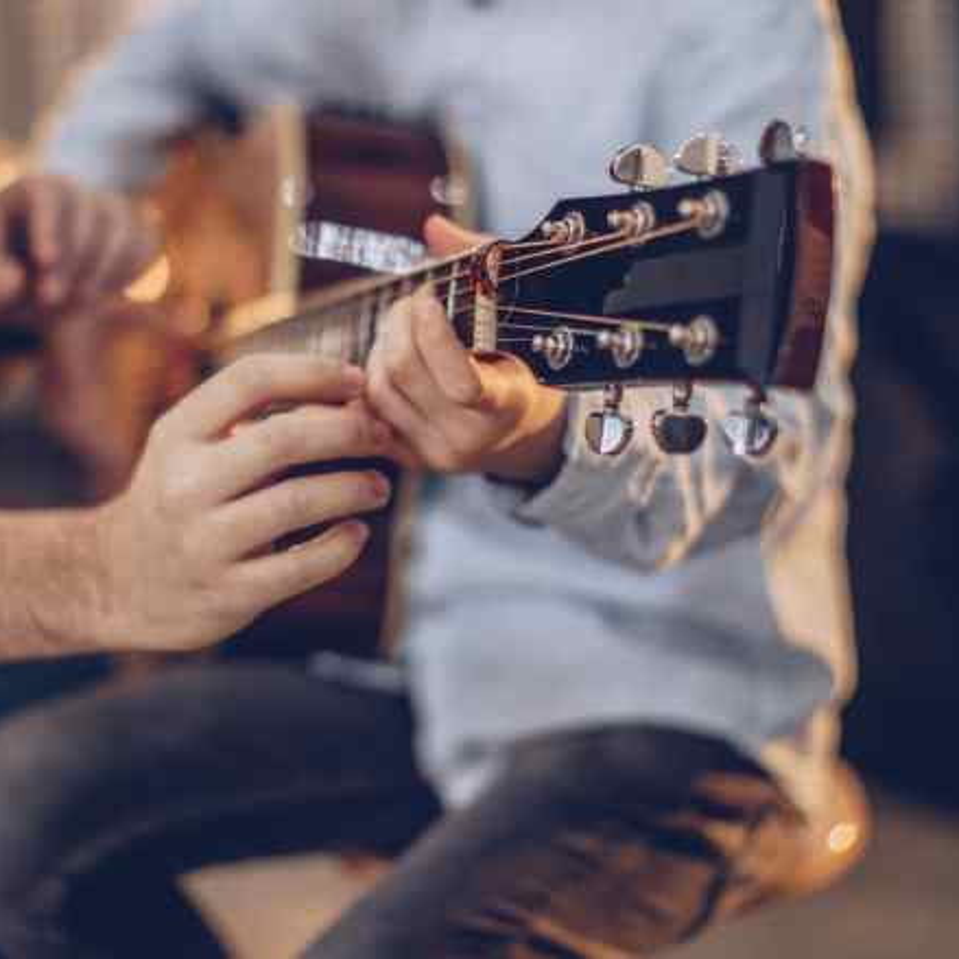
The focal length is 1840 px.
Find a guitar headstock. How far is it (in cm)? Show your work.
Position in the image: (669, 285)
Opposite edges: (468, 341), (831, 237)
Size in the image = √((831 - 468)² + (341 - 237)²) = 378 px
Real size ≈ 12.7 cm
Depth = focal length · real size / size in the image = 1840 · 12.7 / 378 = 61.8 cm
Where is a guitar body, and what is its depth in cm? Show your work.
Position in the image: (267, 287)
Opposite edges: (285, 108), (315, 645)
Size in the image = √((315 - 285)² + (645 - 108)²) = 538 px
Real size ≈ 31.9 cm
Depth = focal length · real size / size in the image = 1840 · 31.9 / 538 = 109.1 cm
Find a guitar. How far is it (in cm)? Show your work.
Position in the image: (503, 293)
Opposite edges: (156, 280), (824, 287)
Size in the image = √((824 - 156)² + (287 - 280)²) = 668 px
Real size ≈ 24.4 cm
Depth = focal length · real size / size in the image = 1840 · 24.4 / 668 = 67.2 cm
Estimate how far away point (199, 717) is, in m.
0.97
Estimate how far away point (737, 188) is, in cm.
60.6
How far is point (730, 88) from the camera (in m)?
0.83
